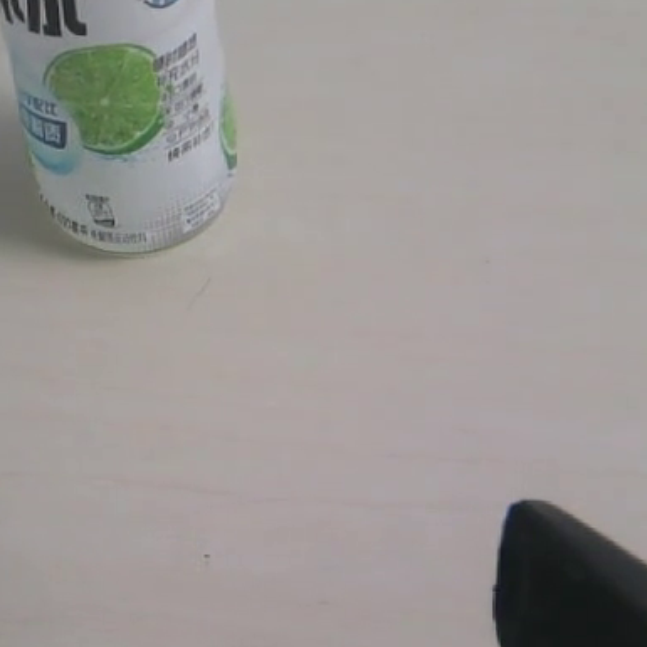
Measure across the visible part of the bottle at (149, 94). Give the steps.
Real size: about 6.2 cm
Edges: (19, 114), (225, 84)
Size in pixels = sqrt((225 - 19)^2 + (114 - 84)^2) = 208 px
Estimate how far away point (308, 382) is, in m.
0.257
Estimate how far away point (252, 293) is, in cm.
27.5
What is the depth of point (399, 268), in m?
0.277
